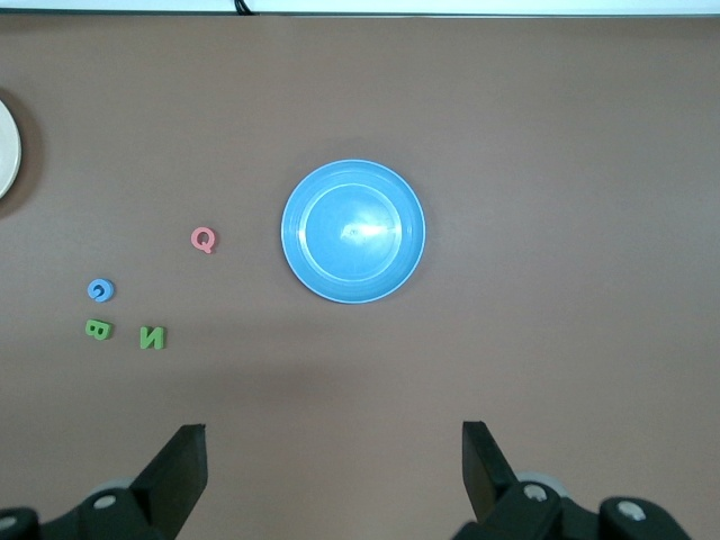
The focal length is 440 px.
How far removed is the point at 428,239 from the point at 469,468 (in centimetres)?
50.1

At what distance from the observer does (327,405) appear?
0.622 meters

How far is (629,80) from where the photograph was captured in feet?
2.059

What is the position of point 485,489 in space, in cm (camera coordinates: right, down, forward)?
(3.4, 6.0, 12.0)

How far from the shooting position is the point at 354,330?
2.044 feet

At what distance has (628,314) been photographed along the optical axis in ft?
2.069

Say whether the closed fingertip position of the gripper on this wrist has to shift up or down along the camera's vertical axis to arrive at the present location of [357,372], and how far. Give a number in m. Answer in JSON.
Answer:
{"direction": "down", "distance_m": 0.085}

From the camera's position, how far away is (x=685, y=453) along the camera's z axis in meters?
0.634

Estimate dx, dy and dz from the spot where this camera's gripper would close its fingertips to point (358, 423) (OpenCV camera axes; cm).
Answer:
(0.5, 15.8, 45.9)

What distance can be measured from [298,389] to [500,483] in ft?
1.760

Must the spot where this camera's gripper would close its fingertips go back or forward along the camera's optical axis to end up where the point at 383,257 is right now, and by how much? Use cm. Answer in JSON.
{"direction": "forward", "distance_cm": 45.2}

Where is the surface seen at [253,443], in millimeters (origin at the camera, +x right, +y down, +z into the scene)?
(-156, 246, 619)

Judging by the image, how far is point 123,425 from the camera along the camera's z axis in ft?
2.020

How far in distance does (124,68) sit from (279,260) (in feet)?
1.153

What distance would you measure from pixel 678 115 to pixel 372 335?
550 millimetres

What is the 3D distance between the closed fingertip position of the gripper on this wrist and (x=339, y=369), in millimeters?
466

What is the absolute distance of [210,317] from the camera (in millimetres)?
619

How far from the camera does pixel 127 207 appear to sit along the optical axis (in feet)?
2.020

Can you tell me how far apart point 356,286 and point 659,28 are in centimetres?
57.9

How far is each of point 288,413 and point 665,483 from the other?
561 mm

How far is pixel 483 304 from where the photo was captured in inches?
24.67

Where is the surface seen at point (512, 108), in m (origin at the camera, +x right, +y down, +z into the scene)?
(0.216, -0.236, 0.625)
